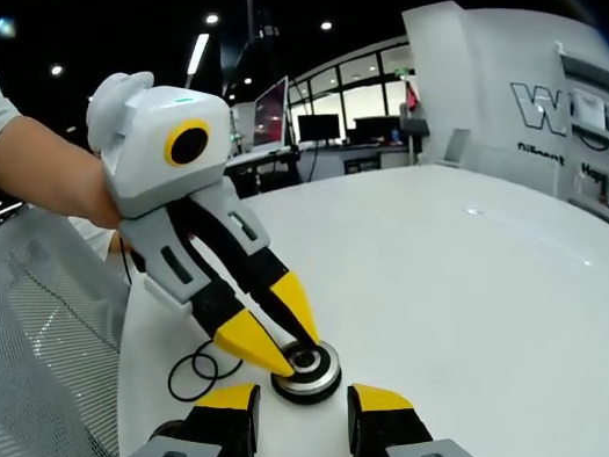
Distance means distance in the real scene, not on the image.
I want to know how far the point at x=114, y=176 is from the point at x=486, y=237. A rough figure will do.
Approximately 41 centimetres

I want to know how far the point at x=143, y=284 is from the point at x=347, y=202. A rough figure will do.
Approximately 38 centimetres

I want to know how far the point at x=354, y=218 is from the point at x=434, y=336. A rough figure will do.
Approximately 25 centimetres

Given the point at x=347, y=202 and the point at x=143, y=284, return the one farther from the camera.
The point at x=347, y=202

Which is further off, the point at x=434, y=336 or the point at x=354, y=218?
The point at x=354, y=218

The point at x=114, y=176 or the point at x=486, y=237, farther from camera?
The point at x=486, y=237

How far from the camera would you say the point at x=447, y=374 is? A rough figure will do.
Approximately 12 centimetres

